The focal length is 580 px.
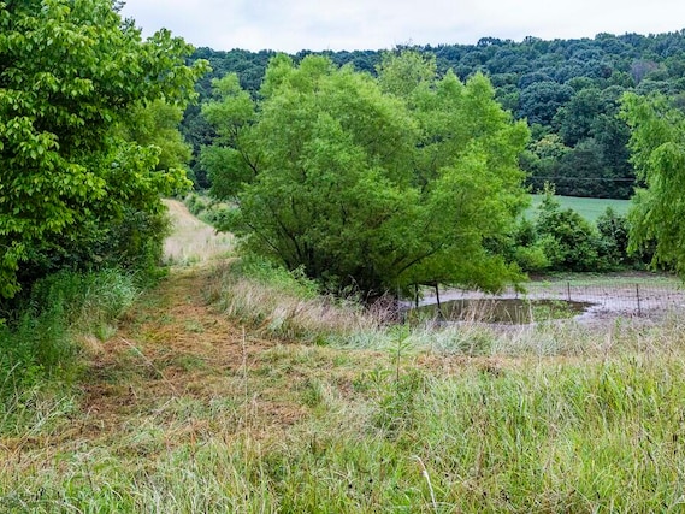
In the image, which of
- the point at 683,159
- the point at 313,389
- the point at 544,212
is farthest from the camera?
the point at 544,212

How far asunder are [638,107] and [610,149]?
40.0 meters

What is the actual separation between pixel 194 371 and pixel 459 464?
402 cm

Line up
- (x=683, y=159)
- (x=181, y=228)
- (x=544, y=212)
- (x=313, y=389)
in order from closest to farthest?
1. (x=313, y=389)
2. (x=683, y=159)
3. (x=181, y=228)
4. (x=544, y=212)

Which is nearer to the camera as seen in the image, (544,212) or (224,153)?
(224,153)

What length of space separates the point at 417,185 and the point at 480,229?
2.44 metres

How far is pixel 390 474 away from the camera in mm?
3108

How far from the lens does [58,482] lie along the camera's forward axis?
2907 millimetres

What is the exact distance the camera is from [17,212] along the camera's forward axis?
4964 mm

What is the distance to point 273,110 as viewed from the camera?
15.0 metres

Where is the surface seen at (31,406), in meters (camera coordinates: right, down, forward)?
(-2.54, 1.22, 4.73)

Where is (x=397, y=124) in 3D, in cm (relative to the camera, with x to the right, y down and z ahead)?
(138, -330, 1460)

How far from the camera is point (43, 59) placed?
201 inches

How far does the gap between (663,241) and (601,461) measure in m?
12.9

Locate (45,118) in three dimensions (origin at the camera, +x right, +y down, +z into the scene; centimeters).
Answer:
(-272, -127, 529)

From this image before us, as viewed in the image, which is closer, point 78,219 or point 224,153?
point 78,219

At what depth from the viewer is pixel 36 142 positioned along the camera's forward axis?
4747 mm

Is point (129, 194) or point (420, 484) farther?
point (129, 194)

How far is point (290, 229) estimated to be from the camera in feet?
50.9

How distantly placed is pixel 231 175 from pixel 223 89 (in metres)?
2.89

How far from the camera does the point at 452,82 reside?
17.1 m

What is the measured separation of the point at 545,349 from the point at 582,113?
51115 millimetres

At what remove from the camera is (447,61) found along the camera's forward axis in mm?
57079
